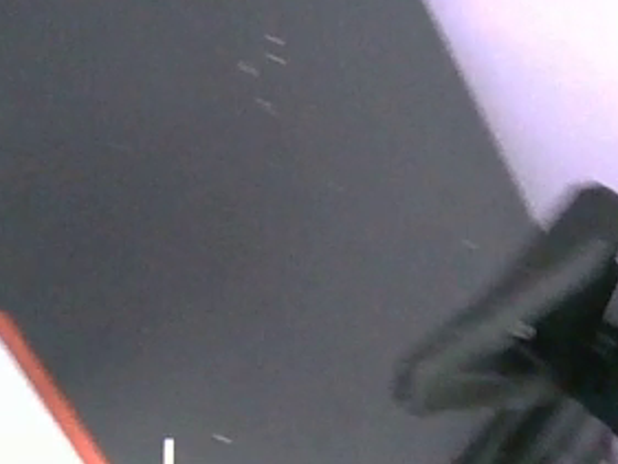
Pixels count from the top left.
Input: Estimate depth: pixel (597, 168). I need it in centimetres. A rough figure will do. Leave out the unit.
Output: 75
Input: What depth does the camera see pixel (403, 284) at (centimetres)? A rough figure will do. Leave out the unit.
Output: 54
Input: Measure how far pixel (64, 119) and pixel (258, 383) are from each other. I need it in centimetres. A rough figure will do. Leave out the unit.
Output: 15
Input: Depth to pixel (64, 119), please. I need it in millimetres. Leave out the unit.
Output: 379
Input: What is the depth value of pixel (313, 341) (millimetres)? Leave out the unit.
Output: 455
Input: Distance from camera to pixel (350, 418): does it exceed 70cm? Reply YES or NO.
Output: NO
